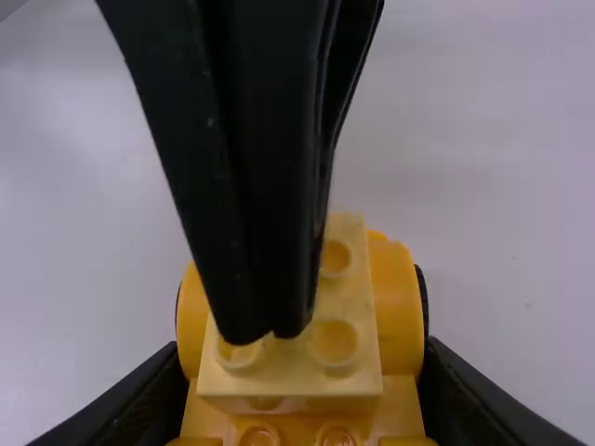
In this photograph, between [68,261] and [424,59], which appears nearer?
[68,261]

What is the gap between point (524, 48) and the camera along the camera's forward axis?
7.63 inches

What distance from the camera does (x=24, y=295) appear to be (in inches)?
5.28

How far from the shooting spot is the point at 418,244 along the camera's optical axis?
127mm

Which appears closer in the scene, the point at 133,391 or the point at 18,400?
the point at 133,391

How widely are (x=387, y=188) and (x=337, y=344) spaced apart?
0.092 meters

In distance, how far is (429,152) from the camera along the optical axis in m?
0.154

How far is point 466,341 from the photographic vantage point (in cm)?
10.6

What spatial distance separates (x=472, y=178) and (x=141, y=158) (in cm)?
14.7

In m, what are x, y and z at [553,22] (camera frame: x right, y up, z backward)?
(0.146, 0.117, -0.207)

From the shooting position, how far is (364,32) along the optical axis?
0.245 feet

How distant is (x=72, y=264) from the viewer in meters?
0.141

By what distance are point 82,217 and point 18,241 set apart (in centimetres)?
2.6

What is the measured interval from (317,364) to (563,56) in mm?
214

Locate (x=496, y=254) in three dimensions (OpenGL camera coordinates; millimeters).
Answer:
(67, -9, -122)

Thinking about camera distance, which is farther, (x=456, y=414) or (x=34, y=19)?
(x=34, y=19)

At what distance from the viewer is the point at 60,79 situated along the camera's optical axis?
0.227m

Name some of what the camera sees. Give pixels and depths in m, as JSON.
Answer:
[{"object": "pale yellow brick", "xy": [348, 358], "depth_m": 0.063}, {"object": "car", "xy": [398, 296], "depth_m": 0.077}]
